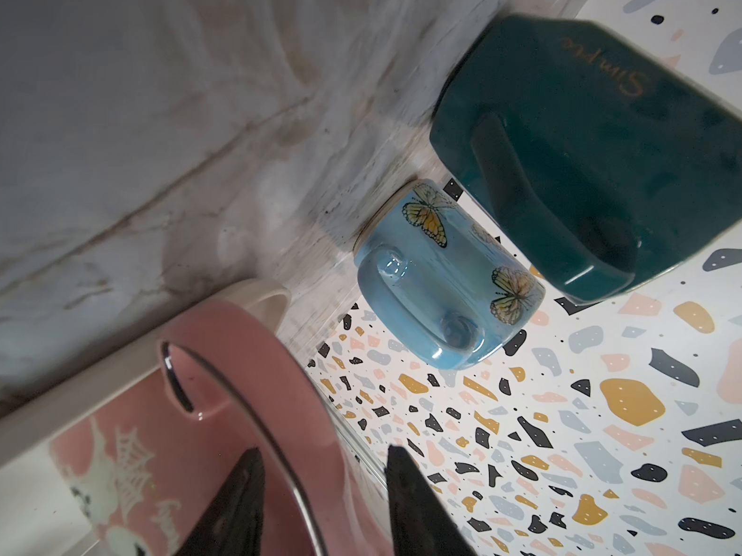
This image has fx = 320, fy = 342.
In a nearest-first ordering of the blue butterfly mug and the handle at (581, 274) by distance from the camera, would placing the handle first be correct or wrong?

correct

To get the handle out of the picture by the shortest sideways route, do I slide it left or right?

right

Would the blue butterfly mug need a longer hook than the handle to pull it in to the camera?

yes

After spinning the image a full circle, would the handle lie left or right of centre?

right

